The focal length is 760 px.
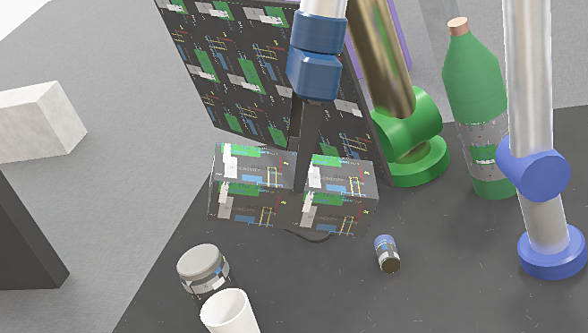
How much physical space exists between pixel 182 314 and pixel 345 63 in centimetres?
53.5

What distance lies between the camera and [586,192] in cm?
120.2

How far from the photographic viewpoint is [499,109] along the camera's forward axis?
117.5cm

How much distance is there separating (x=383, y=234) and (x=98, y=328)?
68.96 inches

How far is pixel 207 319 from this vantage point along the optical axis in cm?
112.6

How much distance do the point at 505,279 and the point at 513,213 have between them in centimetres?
14.7

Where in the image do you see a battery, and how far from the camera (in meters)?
(387, 254), 1.195 meters

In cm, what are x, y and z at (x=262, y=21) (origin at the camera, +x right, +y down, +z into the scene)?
(-4.9, -22.5, 116.9)

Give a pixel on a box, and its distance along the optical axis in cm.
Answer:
(273, 199), 92.7 cm

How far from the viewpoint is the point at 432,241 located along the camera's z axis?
123.4cm

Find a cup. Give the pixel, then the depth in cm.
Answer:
(237, 330), 109.5 cm

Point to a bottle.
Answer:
(477, 107)

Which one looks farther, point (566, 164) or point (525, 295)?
point (525, 295)

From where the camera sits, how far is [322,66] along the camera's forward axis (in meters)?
0.848

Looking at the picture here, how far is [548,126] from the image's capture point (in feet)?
3.175

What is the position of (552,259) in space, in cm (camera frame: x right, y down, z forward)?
(36.0, 12.9, 106.5)

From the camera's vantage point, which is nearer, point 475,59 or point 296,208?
point 296,208

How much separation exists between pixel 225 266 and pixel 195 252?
5.4 centimetres

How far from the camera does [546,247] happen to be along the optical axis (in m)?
1.067

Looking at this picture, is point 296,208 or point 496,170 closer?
point 296,208

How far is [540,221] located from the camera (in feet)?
3.419
